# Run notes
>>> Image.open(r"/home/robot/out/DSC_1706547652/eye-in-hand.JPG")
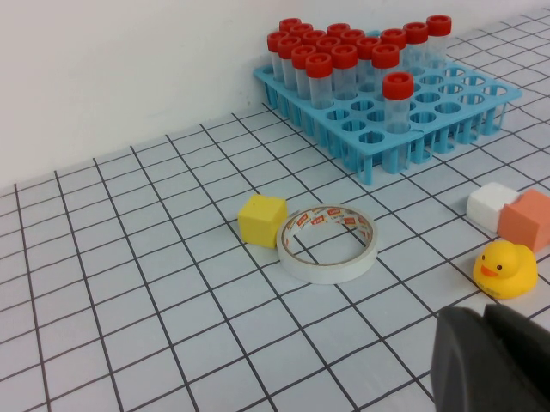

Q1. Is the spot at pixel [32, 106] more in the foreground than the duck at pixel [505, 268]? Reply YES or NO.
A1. NO

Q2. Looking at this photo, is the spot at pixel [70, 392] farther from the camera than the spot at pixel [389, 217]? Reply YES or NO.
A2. NO

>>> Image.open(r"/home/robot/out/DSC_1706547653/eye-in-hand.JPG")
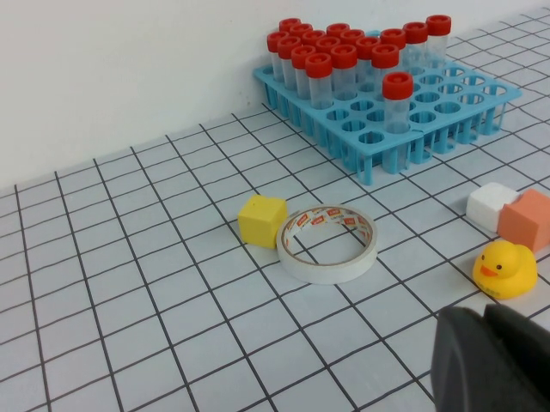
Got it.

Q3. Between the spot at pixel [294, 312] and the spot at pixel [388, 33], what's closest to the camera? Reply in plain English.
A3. The spot at pixel [294, 312].

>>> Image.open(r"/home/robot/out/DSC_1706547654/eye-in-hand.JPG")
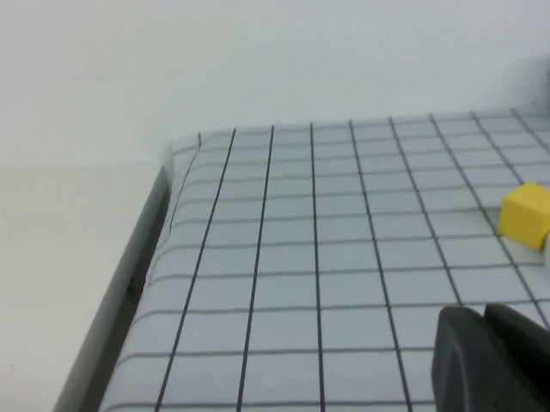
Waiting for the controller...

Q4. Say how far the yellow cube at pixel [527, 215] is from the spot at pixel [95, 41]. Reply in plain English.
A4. Around 18.8 in, point to point.

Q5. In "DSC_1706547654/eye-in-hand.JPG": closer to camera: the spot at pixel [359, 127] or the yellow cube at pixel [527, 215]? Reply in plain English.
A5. The yellow cube at pixel [527, 215] is nearer.

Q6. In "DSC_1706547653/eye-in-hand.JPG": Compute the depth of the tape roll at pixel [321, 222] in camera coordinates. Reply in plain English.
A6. I'd say 20.3 in.

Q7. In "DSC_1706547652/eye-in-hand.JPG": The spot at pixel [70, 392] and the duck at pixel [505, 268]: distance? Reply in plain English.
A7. Looks like 13.2 in.

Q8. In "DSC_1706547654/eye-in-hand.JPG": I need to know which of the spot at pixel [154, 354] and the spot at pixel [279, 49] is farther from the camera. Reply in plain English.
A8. The spot at pixel [279, 49], by depth.

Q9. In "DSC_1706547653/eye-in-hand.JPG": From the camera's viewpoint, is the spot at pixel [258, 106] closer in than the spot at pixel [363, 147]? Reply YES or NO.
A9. NO

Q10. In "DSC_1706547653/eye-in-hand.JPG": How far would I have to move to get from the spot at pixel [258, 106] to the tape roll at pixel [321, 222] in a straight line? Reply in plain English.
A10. That's roughly 11.5 in.

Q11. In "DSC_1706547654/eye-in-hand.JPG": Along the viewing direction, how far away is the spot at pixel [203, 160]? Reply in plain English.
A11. Its depth is about 23.1 in.

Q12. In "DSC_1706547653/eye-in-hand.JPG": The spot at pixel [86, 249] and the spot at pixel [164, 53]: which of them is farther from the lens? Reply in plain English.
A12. The spot at pixel [164, 53] is deeper.

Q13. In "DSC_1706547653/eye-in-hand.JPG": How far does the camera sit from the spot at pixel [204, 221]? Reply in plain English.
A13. Around 21.3 in.

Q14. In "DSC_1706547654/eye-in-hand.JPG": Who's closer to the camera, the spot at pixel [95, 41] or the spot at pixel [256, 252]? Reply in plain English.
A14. The spot at pixel [256, 252].

